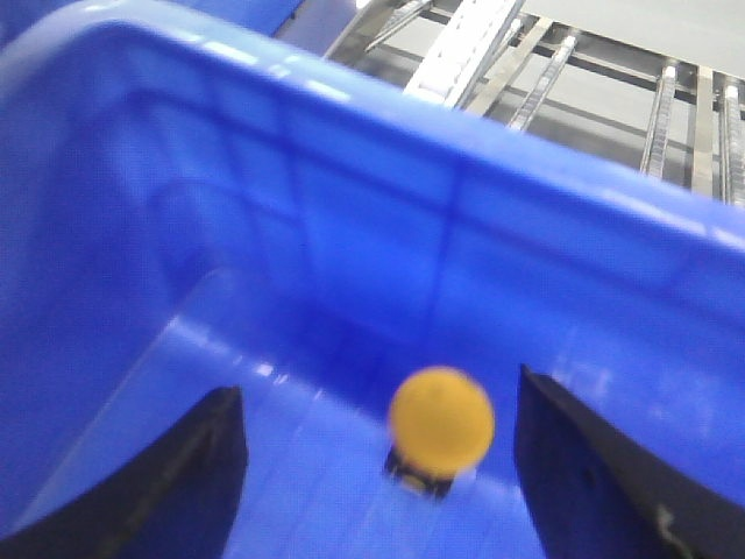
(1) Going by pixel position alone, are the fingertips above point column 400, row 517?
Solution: Yes.
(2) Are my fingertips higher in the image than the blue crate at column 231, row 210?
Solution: No.
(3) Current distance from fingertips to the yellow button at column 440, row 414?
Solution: Roughly 100 mm.
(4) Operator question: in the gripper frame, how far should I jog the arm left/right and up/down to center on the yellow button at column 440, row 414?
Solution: 23 mm right, 54 mm down.
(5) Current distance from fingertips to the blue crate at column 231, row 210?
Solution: Roughly 174 mm.
